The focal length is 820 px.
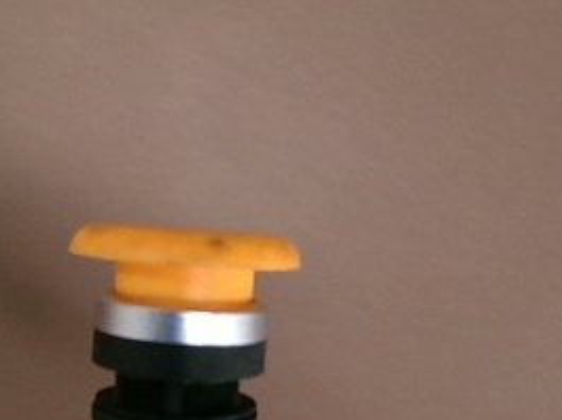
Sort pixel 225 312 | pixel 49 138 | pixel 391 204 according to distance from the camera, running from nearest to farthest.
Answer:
pixel 225 312
pixel 49 138
pixel 391 204

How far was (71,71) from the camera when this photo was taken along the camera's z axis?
346mm

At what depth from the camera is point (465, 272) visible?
391 mm

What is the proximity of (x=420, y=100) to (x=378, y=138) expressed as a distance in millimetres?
26

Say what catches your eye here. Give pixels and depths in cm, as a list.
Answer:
- button (179, 344): 13.2 cm

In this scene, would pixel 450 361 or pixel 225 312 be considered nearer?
pixel 225 312

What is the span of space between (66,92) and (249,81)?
0.079 m

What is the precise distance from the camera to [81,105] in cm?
34.8

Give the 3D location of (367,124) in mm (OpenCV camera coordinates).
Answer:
(39, -38, 375)

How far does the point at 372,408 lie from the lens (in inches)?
15.22

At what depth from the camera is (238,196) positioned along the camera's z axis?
0.365m

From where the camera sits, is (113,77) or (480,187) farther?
(480,187)

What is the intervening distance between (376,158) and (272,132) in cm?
4.9

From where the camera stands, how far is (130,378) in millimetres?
136

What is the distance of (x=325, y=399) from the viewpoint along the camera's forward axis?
0.381 m

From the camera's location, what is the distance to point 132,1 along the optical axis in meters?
0.349

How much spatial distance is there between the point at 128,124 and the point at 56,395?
12.4 centimetres

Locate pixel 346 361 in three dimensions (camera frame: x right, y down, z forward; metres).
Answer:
(0.030, 0.071, 0.382)
